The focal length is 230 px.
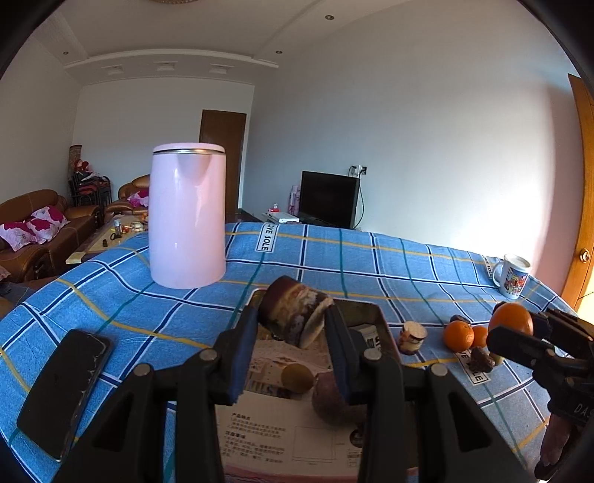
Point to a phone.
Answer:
(63,390)

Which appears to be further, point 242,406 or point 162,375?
point 242,406

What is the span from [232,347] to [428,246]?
0.553 metres

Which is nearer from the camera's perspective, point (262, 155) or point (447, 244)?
point (447, 244)

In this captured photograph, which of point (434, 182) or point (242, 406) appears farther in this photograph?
point (434, 182)

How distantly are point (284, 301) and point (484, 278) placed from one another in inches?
24.49

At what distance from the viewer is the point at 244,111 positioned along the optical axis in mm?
3768

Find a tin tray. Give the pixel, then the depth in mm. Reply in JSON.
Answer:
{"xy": [375, 312], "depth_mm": 245}

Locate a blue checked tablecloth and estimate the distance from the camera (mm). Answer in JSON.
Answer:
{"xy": [334, 260], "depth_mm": 449}

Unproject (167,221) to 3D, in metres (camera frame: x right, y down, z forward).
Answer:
(-0.174, -0.046, 0.287)

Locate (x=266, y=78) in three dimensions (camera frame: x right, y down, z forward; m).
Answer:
(-0.441, -3.139, 3.152)

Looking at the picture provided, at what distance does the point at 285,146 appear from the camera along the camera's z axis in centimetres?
281.7

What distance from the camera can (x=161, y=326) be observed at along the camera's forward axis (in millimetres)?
226

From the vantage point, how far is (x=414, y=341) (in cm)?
22.1

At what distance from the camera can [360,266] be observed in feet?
1.454

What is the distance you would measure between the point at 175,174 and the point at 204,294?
17.5 cm

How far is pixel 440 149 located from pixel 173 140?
3.996 meters

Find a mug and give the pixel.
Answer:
(514, 277)

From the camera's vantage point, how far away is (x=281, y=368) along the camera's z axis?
0.203 m

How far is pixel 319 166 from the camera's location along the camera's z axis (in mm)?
2237

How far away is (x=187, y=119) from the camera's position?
10.744ft

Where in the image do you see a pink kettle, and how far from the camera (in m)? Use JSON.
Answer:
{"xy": [188, 219], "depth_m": 0.296}
